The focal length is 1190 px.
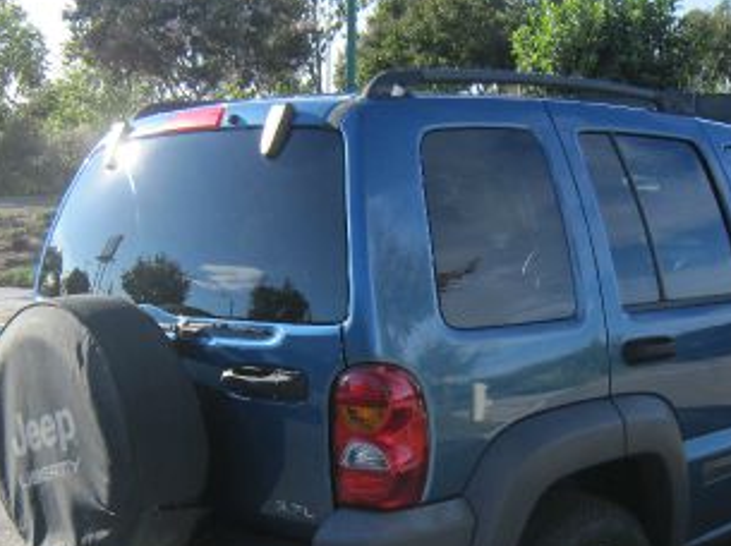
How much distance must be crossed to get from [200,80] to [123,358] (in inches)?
1186

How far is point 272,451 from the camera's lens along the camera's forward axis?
325 cm

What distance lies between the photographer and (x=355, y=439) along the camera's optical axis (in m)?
3.06

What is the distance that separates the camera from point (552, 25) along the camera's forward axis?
1659cm

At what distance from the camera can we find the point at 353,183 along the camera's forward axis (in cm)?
322

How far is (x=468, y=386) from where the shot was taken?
3.16 m

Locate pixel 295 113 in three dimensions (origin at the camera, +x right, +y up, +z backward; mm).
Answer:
(-200, 451, -3458)

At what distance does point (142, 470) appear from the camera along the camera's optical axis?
10.3 feet

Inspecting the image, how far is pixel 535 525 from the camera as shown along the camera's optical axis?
11.1ft

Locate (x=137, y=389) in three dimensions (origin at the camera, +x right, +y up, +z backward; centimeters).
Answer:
(-62, -31, -320)

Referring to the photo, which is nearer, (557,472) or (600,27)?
(557,472)

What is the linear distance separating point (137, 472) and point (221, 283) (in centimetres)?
66

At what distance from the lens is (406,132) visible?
10.9 ft

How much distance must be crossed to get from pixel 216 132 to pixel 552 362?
124cm

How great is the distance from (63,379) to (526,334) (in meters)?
1.30

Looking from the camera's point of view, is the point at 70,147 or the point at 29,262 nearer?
the point at 29,262

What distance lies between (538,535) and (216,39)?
29521 millimetres

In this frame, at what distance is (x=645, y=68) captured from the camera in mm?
16608

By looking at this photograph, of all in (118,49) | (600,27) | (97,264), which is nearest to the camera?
(97,264)

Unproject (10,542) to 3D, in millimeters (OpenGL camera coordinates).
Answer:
(-1722, -1305, -5651)

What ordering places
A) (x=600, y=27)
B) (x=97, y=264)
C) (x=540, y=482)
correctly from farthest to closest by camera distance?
1. (x=600, y=27)
2. (x=97, y=264)
3. (x=540, y=482)

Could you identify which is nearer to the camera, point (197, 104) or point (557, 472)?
point (557, 472)

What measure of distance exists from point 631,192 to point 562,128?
376mm
